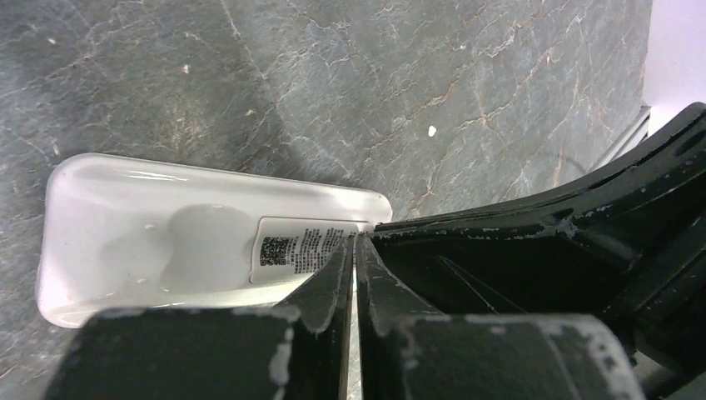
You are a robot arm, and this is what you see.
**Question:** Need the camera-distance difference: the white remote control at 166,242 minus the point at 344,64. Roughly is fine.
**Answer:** -5 centimeters

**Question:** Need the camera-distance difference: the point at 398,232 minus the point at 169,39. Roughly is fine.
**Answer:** 3 centimeters

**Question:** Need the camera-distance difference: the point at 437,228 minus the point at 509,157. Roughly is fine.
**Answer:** -15 centimeters

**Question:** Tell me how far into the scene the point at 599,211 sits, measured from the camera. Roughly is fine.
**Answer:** 9 centimeters

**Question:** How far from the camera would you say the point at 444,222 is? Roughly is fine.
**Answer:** 13 centimeters

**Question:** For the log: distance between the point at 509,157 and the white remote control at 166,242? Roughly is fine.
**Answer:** 25 centimeters

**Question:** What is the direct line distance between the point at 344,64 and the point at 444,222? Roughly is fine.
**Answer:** 8 centimeters

